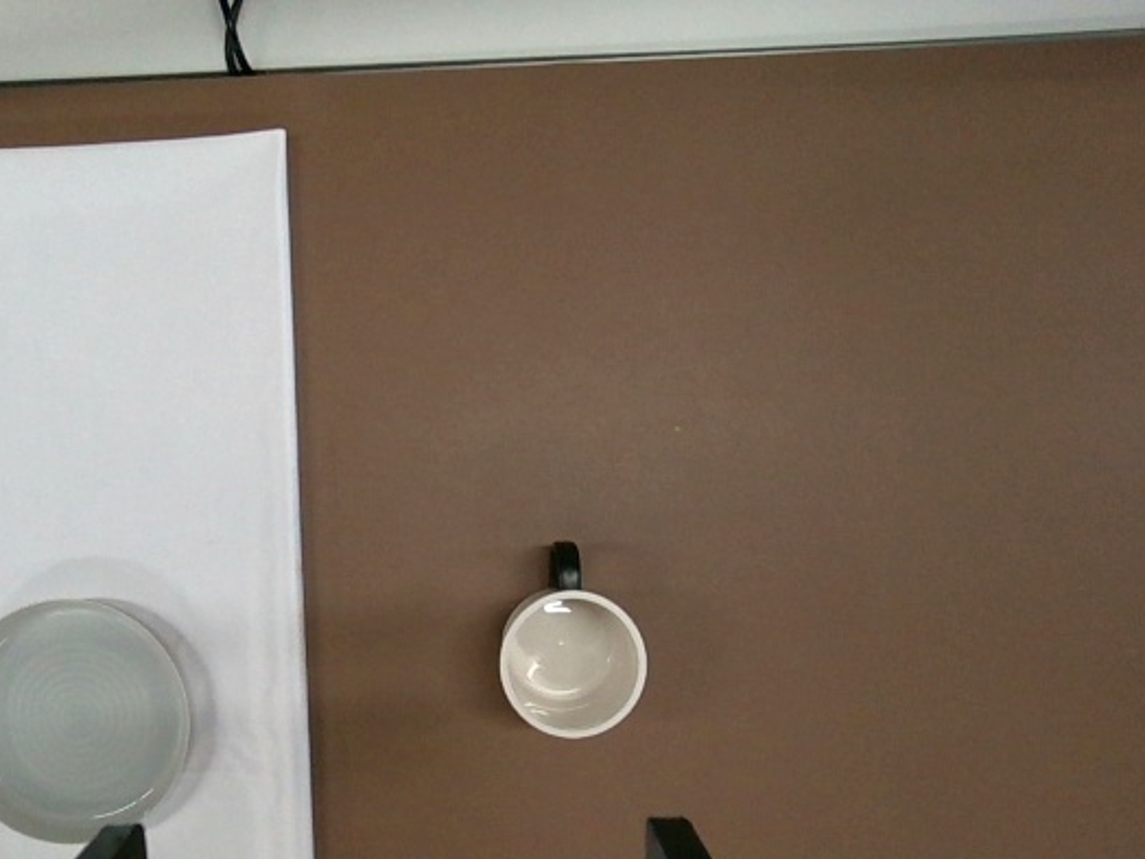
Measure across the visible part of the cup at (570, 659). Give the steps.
True size ≈ 10.0 cm
Edge pixels: (524, 599), (617, 721)
Size in the image = √((617 − 524)² + (721 − 599)²) = 153 px
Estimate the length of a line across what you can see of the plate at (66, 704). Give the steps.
True size ≈ 17.8 cm
Edge pixels: (68, 602), (68, 840)
Size in the image = 840 − 602 = 238 px
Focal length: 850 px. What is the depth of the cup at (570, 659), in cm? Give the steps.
Distance = focal length × true size ÷ size in the image = 850 × 10.0 ÷ 153 = 55.6 cm
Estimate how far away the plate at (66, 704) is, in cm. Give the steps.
Distance = focal length × true size ÷ size in the image = 850 × 17.8 ÷ 238 = 63.6 cm
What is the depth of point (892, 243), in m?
0.61
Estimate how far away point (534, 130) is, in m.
0.62
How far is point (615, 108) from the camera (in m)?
0.62
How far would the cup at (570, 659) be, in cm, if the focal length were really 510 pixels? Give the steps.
Distance = focal length × true size ÷ size in the image = 510 × 10.0 ÷ 153 = 33.3 cm
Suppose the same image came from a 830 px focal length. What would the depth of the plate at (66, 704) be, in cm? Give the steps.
Distance = focal length × true size ÷ size in the image = 830 × 17.8 ÷ 238 = 62.1 cm
